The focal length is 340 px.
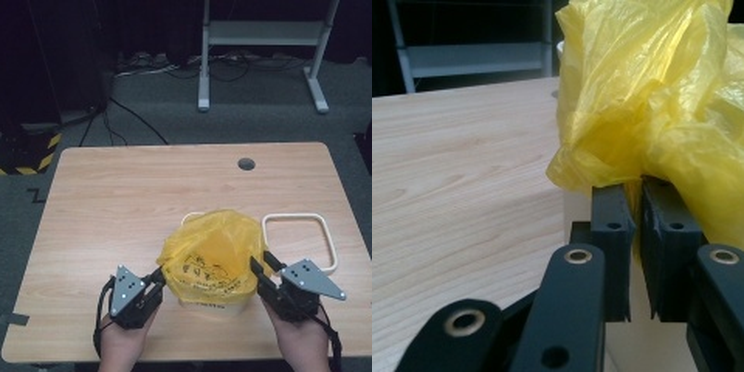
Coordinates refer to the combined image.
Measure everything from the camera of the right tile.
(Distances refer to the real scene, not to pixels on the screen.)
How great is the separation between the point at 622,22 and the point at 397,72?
1.960m

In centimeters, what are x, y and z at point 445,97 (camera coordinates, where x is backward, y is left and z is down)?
(-49.3, 15.5, -12.5)

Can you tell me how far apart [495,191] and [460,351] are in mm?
265

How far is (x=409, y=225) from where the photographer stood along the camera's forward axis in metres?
0.273

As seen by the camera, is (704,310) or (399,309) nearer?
(704,310)

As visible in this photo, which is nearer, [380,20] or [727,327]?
[727,327]

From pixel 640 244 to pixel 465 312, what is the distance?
0.180ft

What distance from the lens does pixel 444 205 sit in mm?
294

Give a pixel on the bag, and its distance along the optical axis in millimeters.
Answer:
(733, 155), 83 millimeters

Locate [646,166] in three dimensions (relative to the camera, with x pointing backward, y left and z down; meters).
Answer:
(-0.098, -0.027, -0.006)

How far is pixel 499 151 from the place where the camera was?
37.3 centimetres

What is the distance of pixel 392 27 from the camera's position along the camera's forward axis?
1565mm

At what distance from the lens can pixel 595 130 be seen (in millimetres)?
100

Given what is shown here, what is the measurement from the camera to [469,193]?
309mm

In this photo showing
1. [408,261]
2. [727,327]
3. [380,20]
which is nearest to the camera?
[727,327]

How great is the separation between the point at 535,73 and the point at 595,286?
213.2cm

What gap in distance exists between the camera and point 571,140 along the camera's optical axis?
102 mm

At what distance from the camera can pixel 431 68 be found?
1756mm
